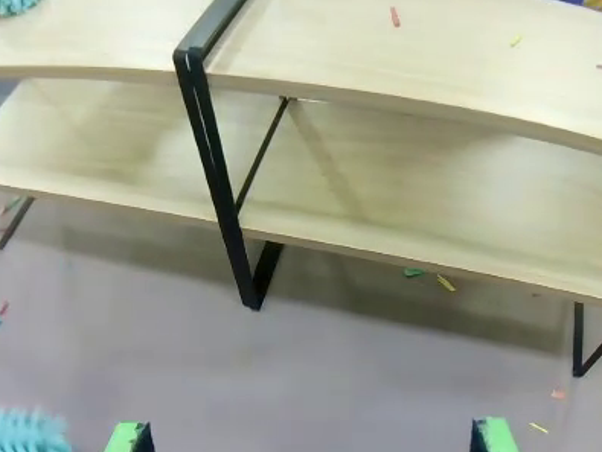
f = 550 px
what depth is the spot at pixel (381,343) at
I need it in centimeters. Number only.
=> 61.8
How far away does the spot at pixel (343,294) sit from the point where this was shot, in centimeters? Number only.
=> 66.0
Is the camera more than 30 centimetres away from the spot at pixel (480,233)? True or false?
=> true
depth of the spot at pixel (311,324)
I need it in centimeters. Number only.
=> 63.8
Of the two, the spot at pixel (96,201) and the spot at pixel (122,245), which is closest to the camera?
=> spot at pixel (96,201)
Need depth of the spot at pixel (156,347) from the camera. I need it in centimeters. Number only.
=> 63.1
